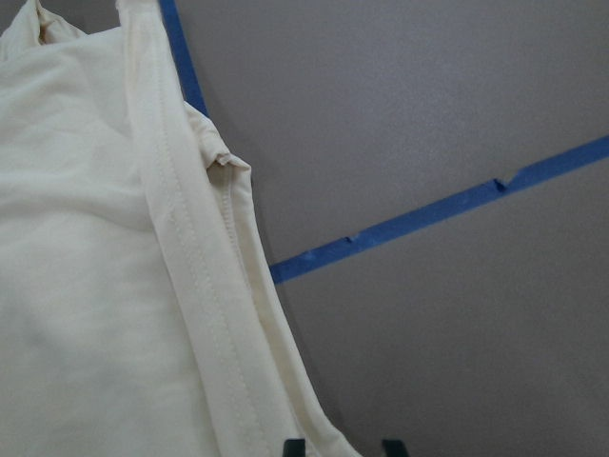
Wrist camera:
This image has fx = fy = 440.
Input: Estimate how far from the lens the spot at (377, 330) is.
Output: around 0.192 m
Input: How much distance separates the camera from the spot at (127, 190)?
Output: around 0.232 m
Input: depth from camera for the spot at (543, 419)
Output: around 0.168 m
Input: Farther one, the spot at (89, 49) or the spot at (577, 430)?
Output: the spot at (89, 49)
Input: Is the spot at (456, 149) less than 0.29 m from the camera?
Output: yes
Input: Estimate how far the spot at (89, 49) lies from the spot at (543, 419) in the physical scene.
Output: around 0.317 m
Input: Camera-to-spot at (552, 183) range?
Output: around 0.202 m
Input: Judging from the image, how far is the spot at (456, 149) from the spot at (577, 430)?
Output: around 0.129 m
